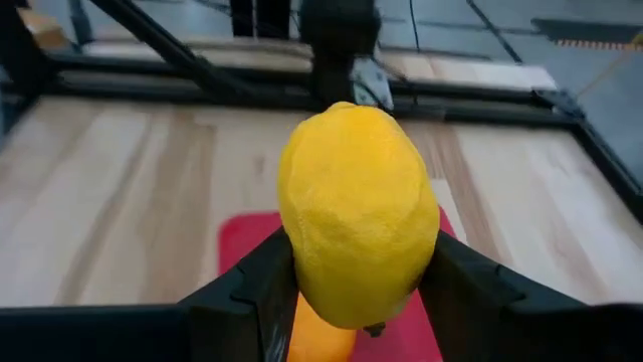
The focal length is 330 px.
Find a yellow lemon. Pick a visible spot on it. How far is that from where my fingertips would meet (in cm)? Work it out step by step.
Where the fingertips would meet: pixel (356, 240), depth ≈ 10.9 cm
Yellow lemon: pixel (358, 204), depth ≈ 7.8 cm
Forward = object depth - fingertip depth = 7.8 - 10.9 = -3.1 cm
Right of the fingertips ≈ -0.3 cm
Down from the fingertips ≈ -1.4 cm
Distance = √(forward² + right² + down²) = √((-3.1)² + (-0.3)² + (-1.4)²) = 3.4 cm
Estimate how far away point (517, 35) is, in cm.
282.9
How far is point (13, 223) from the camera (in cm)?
29.3
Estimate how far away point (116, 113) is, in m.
0.398
